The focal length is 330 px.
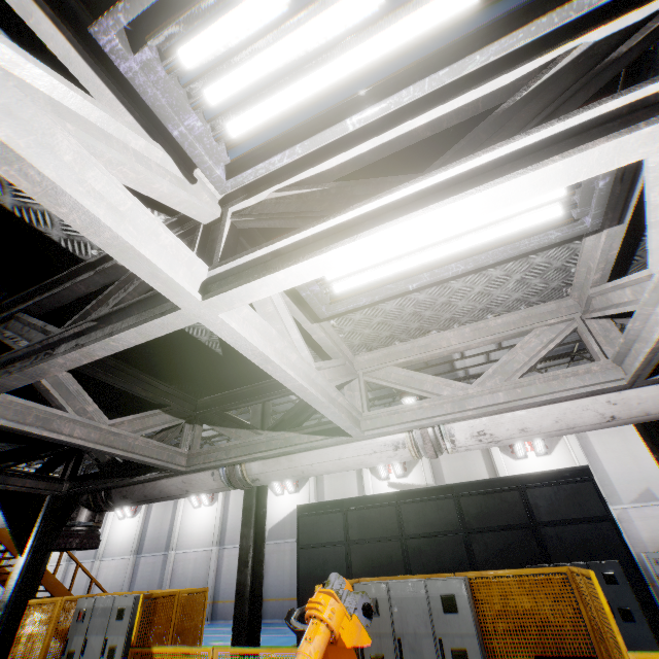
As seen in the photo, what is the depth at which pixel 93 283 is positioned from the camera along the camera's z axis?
80.1 inches

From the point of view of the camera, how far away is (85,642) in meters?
8.06

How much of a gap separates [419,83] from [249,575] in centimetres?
862

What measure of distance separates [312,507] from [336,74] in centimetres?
1392

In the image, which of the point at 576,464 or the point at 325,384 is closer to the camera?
the point at 325,384

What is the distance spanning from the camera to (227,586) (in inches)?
867

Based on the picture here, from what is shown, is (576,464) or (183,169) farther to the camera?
(576,464)

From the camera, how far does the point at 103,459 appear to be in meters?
4.12

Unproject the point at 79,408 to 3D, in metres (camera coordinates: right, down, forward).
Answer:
(-2.06, 0.65, 2.72)

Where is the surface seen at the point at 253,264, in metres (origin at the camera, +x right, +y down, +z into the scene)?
(-0.32, -0.27, 1.38)

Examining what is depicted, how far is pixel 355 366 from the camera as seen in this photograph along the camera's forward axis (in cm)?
329

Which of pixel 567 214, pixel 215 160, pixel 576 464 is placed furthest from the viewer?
pixel 576 464

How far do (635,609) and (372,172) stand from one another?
11.8 meters

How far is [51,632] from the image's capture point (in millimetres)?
8328

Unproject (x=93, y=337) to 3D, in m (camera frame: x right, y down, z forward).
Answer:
(-1.18, 0.04, 1.65)

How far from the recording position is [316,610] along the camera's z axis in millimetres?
2262

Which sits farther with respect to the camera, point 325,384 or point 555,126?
point 325,384

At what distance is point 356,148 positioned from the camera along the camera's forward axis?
147 centimetres

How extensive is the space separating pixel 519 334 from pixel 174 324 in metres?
2.65

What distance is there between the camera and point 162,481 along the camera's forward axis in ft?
12.2

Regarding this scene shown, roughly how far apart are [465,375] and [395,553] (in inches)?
308

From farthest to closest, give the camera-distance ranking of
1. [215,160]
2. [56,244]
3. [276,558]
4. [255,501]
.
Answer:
[276,558], [255,501], [56,244], [215,160]

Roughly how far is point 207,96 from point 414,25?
0.71 meters
